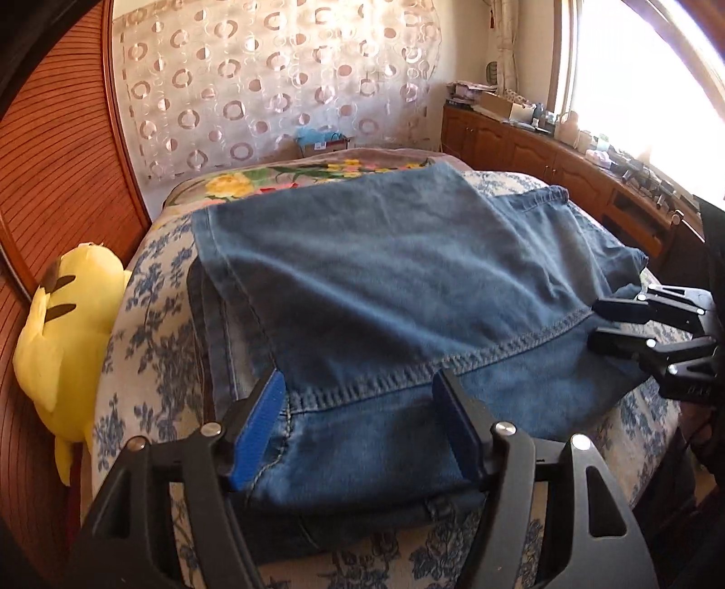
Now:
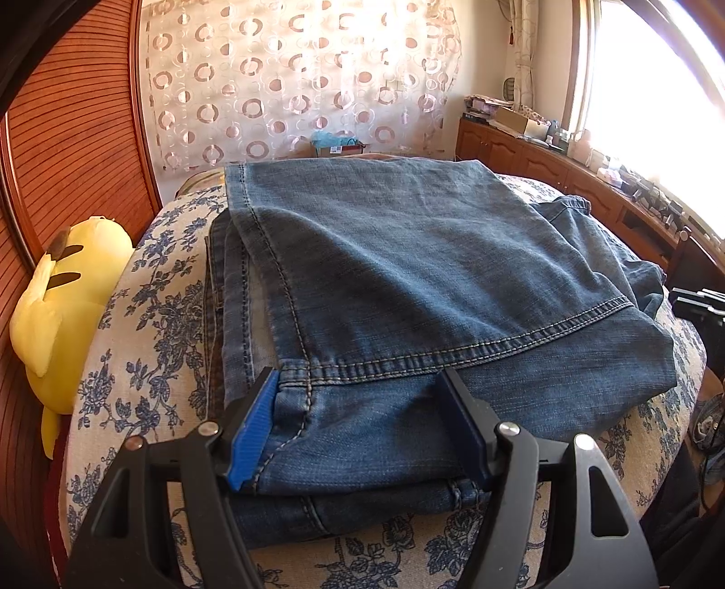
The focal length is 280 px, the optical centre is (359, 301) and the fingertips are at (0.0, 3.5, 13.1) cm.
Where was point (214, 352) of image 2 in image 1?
[205, 396]
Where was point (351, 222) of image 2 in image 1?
[315, 255]
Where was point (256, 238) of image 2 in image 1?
[229, 283]
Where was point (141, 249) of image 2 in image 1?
[131, 284]
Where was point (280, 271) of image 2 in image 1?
[254, 313]
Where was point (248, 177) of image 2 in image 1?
[214, 224]
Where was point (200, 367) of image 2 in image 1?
[200, 408]
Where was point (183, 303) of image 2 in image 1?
[177, 344]
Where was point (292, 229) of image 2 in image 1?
[261, 272]
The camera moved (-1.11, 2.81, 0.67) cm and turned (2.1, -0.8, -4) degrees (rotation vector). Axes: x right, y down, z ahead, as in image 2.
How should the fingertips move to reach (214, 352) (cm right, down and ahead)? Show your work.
Same point in image 1: (205, 396)
Lens distortion: too large to triangulate
Estimated depth ≈ 13.6 cm
Right of the camera ≈ -7.9 cm
Down from the camera ≈ 2.8 cm
From the fingertips = (right, down, depth) - fingertips = (-7.9, 2.8, 13.6) - (0.0, 3.5, 13.1) = (-7.9, -0.7, 0.5) cm
Between the fingers? no
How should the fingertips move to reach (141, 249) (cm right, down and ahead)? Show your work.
Same point in image 1: (131, 284)
Lens distortion: too large to triangulate
Estimated depth ≈ 21.6 cm
Right of the camera ≈ -22.3 cm
Down from the camera ≈ -5.3 cm
From the fingertips = (right, down, depth) - fingertips = (-22.3, -5.3, 21.6) - (0.0, 3.5, 13.1) = (-22.3, -8.8, 8.5) cm
Between the fingers? no
